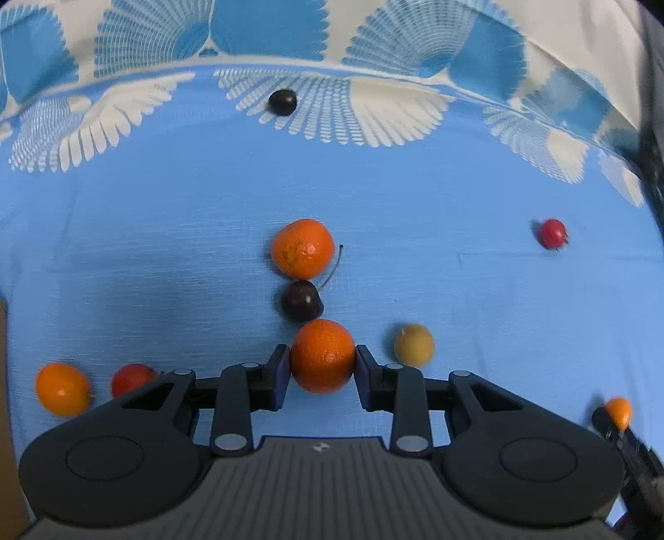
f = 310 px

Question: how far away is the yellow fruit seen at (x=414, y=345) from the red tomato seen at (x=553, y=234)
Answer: Approximately 19.9 cm

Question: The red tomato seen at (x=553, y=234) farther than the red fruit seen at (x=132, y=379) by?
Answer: Approximately 10.1 cm

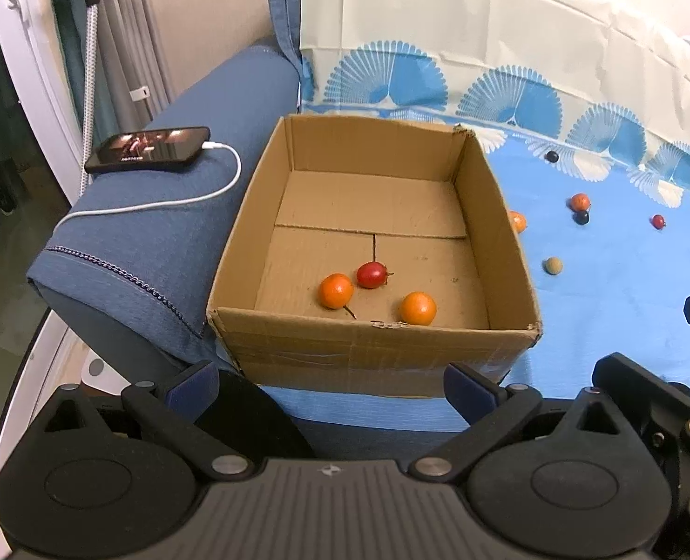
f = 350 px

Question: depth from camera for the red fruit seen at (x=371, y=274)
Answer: Approximately 38.7 cm

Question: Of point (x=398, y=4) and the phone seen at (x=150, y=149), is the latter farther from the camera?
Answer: No

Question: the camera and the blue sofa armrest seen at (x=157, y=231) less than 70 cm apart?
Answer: Yes

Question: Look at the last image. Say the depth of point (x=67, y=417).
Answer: Approximately 6.7 cm

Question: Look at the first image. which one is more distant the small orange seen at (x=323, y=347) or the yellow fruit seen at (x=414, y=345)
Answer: The yellow fruit

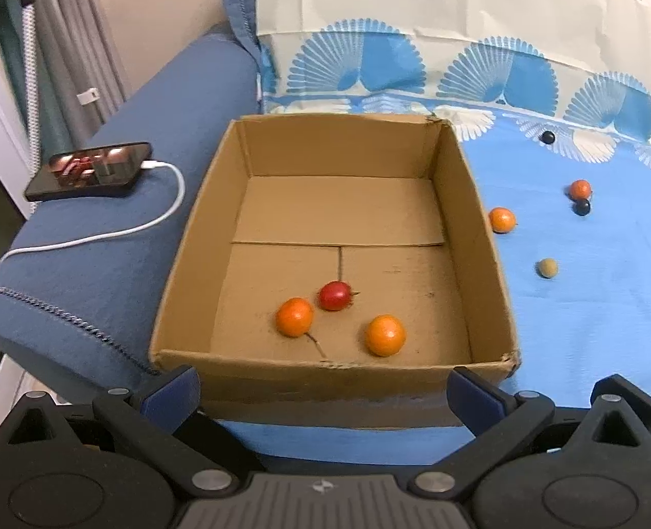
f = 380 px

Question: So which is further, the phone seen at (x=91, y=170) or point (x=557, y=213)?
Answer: Point (x=557, y=213)

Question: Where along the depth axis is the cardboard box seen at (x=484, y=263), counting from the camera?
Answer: Approximately 33.0 cm

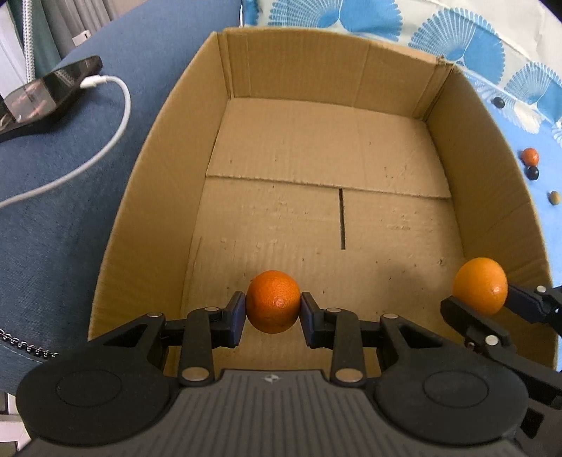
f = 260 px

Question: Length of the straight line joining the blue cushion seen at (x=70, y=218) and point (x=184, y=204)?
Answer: Approximately 9.6 cm

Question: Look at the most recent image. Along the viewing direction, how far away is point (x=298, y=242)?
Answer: Approximately 22.7 cm

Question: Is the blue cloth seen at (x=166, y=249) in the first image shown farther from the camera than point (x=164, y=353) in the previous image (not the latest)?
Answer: No

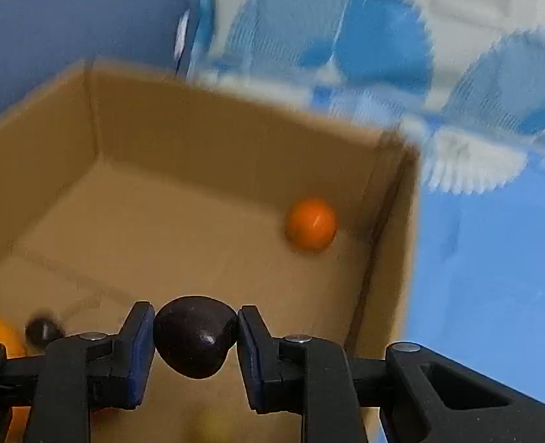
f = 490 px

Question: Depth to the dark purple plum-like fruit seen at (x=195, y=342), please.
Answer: Approximately 12.4 cm

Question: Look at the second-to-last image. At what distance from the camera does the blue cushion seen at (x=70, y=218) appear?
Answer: Approximately 12.9 cm

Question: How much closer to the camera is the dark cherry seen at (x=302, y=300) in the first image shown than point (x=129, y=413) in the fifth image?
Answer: 9.2 cm

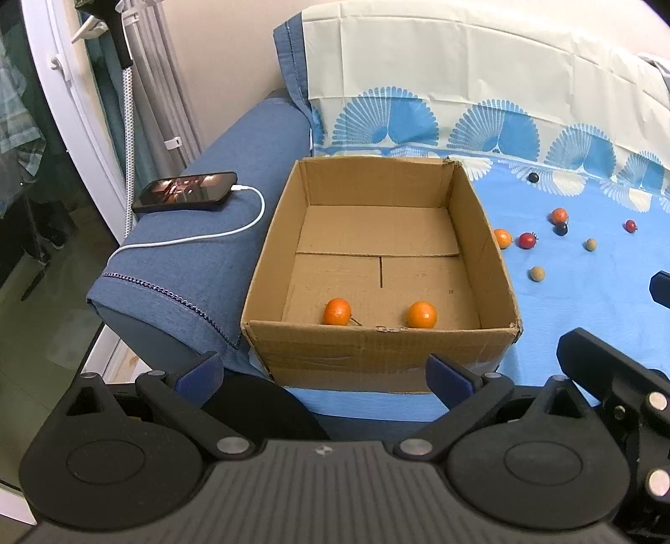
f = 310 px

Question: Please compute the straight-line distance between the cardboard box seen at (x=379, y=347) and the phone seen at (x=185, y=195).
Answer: Approximately 32.4 cm

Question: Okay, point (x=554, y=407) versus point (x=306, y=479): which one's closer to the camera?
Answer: Point (x=306, y=479)

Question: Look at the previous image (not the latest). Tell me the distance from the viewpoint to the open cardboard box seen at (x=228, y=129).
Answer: Approximately 37.8 cm

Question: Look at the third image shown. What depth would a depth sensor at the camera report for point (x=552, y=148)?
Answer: Approximately 61.2 cm

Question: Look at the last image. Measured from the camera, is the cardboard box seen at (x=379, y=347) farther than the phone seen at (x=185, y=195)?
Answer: No

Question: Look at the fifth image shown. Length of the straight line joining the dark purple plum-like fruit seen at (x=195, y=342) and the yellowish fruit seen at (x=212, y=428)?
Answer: Approximately 17.2 cm

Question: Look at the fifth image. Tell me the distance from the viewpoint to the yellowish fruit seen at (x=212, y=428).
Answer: Approximately 27.0 cm

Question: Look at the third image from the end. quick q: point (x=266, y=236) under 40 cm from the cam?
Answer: Yes

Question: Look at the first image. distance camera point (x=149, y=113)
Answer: Approximately 23.3 cm

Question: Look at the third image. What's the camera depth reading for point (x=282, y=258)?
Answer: Approximately 44.9 cm

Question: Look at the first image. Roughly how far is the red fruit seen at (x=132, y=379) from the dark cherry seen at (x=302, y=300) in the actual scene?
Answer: Approximately 10.9 cm

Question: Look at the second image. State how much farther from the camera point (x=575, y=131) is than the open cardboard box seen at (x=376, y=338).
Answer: Approximately 38.7 cm

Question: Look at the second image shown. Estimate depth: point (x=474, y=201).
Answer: Approximately 43.7 cm

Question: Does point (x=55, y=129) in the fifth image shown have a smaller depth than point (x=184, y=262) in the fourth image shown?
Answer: No

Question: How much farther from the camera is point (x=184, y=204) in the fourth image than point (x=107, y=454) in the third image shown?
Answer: 14.5 cm

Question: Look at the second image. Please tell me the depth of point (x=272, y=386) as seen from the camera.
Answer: Approximately 35.6 cm

